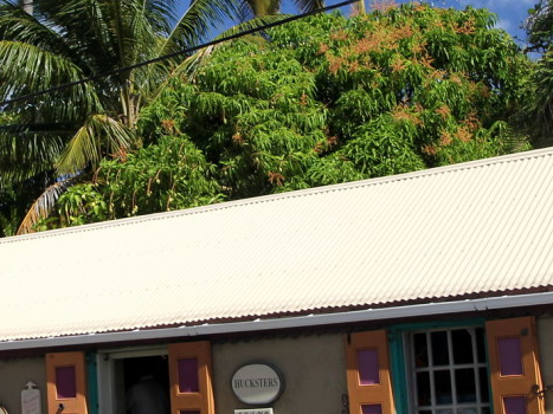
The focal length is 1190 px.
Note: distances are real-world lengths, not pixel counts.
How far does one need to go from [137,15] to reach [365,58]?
15.6ft

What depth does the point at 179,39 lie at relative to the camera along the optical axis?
24576 mm

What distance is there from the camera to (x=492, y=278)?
1035 cm

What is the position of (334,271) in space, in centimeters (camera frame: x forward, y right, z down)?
(1169, 56, 63)

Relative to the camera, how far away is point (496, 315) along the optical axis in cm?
1027

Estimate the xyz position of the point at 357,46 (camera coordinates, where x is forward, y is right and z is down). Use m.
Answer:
(22.67, 1.51, -3.04)

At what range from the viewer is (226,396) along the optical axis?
38.2 feet

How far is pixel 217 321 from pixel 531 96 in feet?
32.3

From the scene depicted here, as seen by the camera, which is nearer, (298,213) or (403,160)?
(298,213)

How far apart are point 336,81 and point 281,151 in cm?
234

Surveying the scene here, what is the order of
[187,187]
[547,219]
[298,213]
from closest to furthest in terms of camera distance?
[547,219] → [298,213] → [187,187]

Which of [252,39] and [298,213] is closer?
[298,213]

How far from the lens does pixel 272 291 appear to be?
11.7 metres

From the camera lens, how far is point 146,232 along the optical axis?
583 inches

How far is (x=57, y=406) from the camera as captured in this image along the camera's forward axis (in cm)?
1253

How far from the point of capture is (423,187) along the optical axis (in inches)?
514

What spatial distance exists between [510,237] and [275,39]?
13.7 m

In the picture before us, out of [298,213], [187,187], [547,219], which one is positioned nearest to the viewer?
[547,219]

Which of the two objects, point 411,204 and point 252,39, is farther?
point 252,39

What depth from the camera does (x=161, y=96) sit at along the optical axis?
74.5 feet

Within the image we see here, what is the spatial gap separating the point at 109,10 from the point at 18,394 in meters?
12.2

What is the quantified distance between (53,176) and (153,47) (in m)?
3.46

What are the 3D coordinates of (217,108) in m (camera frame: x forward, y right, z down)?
(21.51, -1.07, -1.79)
